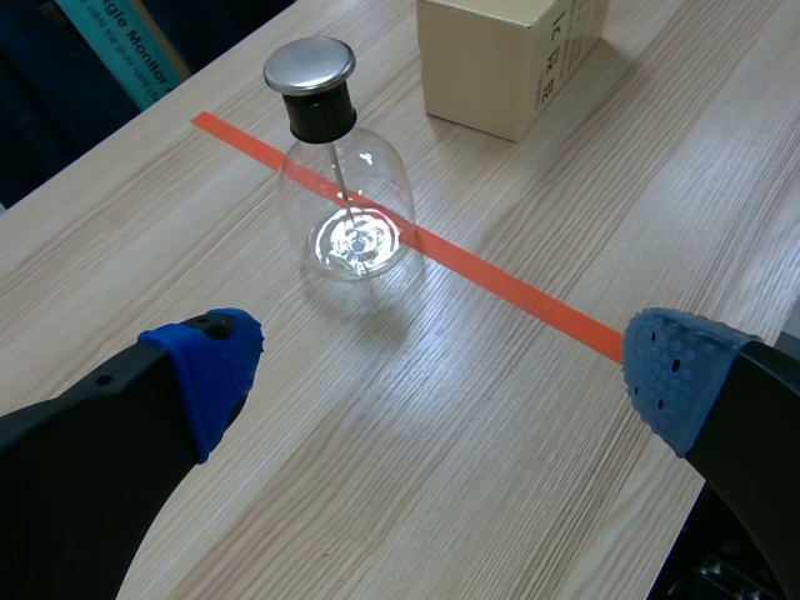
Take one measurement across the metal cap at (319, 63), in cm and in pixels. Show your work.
True size ~ 4.8 cm
Edge pixels: (265, 77), (354, 55)
Size in the image = sqrt((354 - 265)**2 + (77 - 55)**2) = 92 px
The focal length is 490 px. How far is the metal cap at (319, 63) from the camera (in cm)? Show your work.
Depth = focal length * true size / size in the image = 490 * 4.8 / 92 = 25.6 cm
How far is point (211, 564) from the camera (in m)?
0.28
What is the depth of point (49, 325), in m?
0.39
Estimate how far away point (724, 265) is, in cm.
33.8
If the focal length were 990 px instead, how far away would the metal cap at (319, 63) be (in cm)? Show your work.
Depth = focal length * true size / size in the image = 990 * 4.8 / 92 = 51.7 cm
